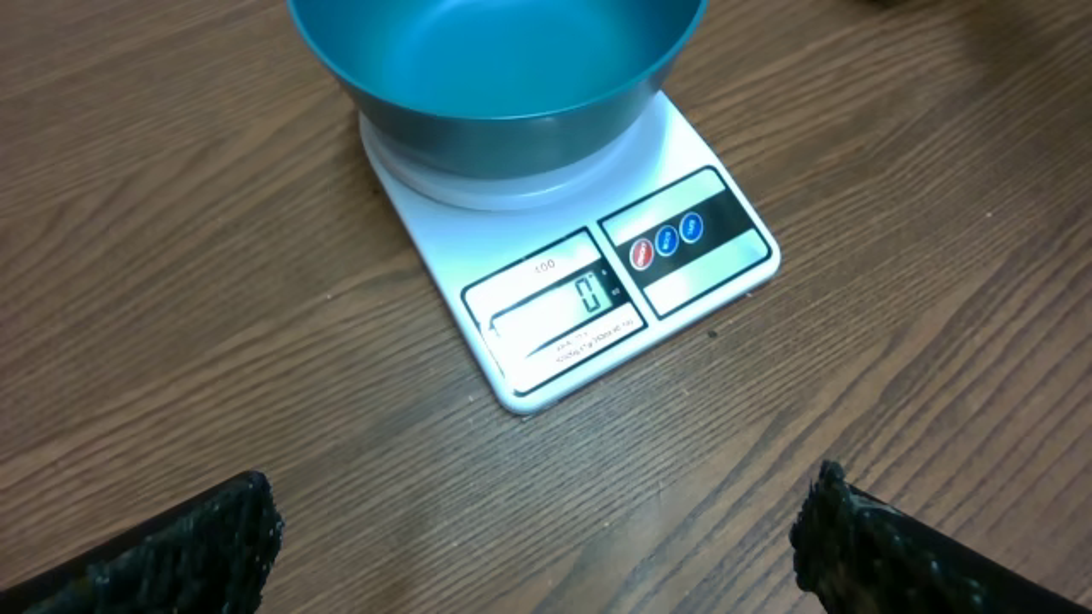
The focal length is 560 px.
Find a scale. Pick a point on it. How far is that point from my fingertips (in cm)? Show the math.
Where the fingertips would meet: pixel (541, 504), depth: about 9.5 cm
Scale: pixel (586, 254), depth: about 26.1 cm
Ahead = object depth - fingertip depth = 26.1 - 9.5 = 16.6 cm
Right of the fingertips: about 1.9 cm
Down from the fingertips: about -5.9 cm
Total distance = sqrt(ahead^2 + right^2 + down^2) = sqrt(16.6^2 + 1.9^2 + (-5.9)^2) = 17.7 cm
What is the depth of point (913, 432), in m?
0.252
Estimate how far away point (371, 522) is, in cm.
23.5
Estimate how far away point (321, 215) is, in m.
0.291
